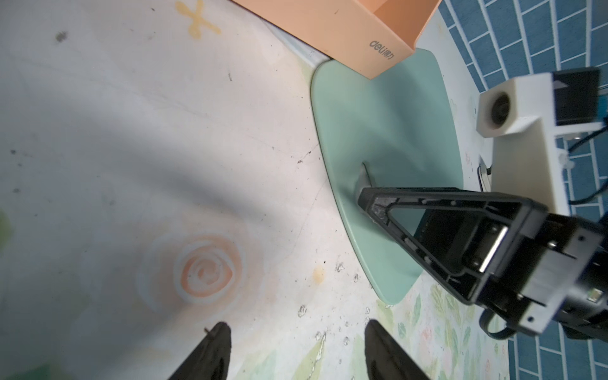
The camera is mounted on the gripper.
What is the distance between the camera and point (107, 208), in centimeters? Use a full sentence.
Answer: Point (107, 208) sits 9.0 centimeters from the camera.
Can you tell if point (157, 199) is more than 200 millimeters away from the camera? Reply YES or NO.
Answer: NO
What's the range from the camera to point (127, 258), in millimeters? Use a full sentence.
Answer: Measured from the camera, point (127, 258) is 93 millimeters away.
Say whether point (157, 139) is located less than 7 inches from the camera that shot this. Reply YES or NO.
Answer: YES
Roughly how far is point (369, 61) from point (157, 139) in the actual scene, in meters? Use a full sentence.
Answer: A straight line from point (369, 61) to point (157, 139) would be 0.176 meters long.
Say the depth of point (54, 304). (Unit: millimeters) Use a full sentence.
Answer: From the viewpoint of this photo, point (54, 304) is 79 millimeters away.
